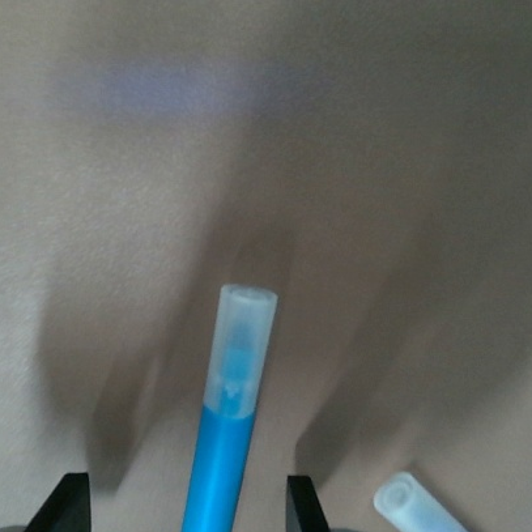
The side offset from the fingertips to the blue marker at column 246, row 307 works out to 0.7 in to the right.
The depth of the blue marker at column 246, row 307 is 5.7 in.
